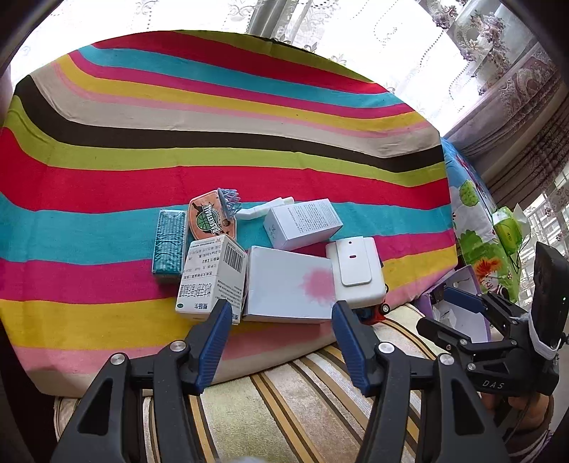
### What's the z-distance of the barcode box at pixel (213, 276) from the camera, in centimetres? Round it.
It's about 16 centimetres away.

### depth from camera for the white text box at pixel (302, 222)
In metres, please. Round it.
Roughly 0.24 metres from the viewpoint.

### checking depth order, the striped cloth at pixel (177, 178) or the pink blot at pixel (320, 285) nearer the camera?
The pink blot sits closer.

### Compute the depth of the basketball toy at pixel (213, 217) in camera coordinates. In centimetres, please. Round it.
The basketball toy at pixel (213, 217) sits about 22 centimetres away.

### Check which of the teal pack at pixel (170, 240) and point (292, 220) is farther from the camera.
It's point (292, 220).

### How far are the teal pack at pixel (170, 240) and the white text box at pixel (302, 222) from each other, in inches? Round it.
I'd say 5 inches.

